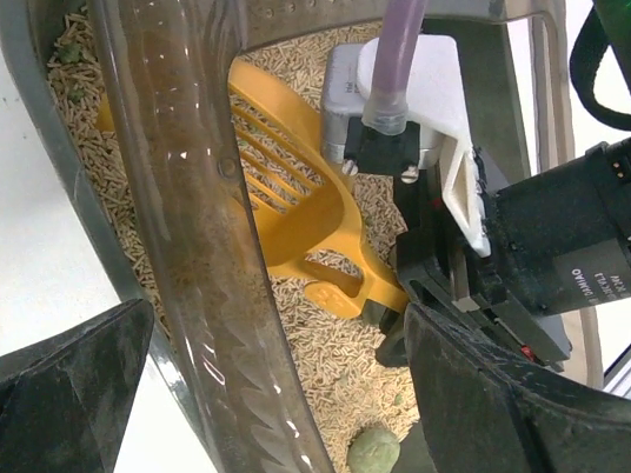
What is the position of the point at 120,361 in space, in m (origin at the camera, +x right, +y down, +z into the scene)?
(-0.052, 0.034, 0.120)

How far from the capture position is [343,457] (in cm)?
29.8

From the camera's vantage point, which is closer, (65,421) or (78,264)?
(65,421)

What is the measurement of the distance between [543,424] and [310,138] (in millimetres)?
133

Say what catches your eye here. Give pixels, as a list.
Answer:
- yellow slotted scoop (293, 213)

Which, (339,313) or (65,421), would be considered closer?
(65,421)

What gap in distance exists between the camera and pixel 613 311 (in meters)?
0.557

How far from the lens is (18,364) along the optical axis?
0.086 metres

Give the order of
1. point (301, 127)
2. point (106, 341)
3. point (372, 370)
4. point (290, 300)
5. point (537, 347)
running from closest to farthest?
point (106, 341) < point (301, 127) < point (537, 347) < point (290, 300) < point (372, 370)

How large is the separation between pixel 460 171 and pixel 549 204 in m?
0.056

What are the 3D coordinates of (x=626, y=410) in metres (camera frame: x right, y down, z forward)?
(0.044, 0.025, 0.066)

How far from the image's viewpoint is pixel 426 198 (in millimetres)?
184

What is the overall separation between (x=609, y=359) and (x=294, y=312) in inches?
19.13

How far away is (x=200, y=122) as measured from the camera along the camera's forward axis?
14.9 cm

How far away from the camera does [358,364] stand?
303 millimetres

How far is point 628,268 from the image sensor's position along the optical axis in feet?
0.584

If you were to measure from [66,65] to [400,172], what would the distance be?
0.159 metres

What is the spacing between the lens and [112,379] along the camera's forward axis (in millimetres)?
114
